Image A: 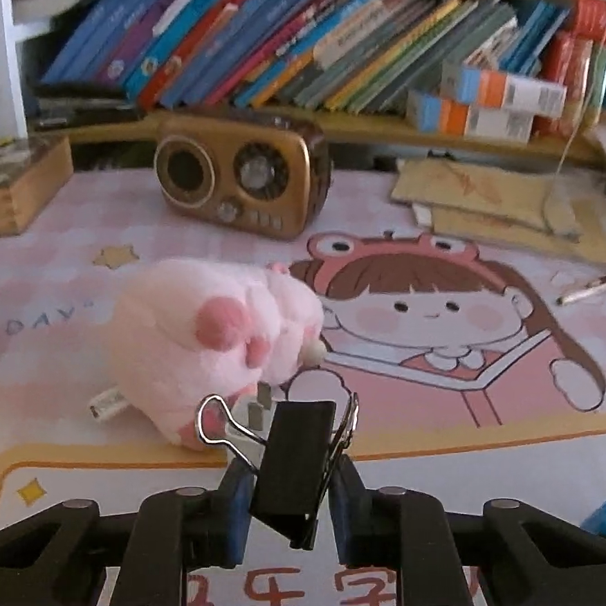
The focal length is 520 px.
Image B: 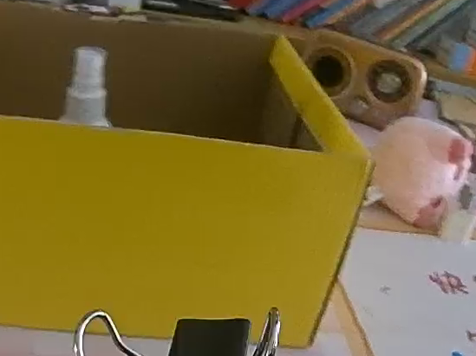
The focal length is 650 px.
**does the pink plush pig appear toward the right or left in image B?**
Right

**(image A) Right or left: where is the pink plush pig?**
Left

